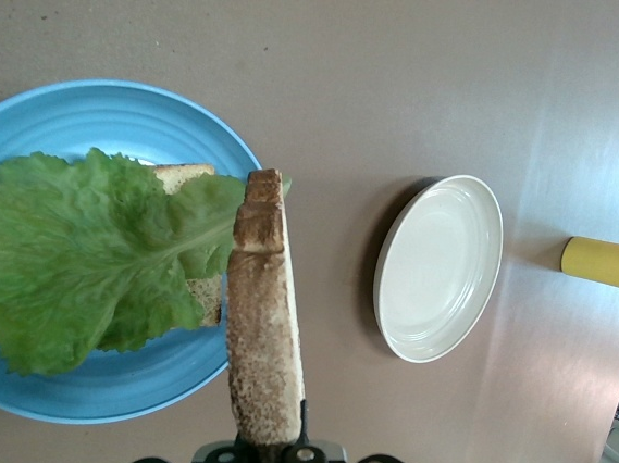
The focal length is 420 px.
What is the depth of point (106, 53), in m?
0.23
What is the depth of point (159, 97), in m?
0.23
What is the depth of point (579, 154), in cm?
60.8
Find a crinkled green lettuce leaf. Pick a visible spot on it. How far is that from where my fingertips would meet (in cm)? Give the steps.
Where the fingertips would meet: pixel (277, 424), depth ≈ 16.4 cm
Crinkled green lettuce leaf: pixel (83, 254), depth ≈ 21.7 cm
Ahead = object depth − fingertip depth = 21.7 − 16.4 = 5.3 cm
Right of the fingertips ≈ -10.4 cm
Down from the fingertips ≈ -6.8 cm
Total distance = √(ahead² + right² + down²) = √(5.3² + (-10.4)² + (-6.8)²) = 13.5 cm
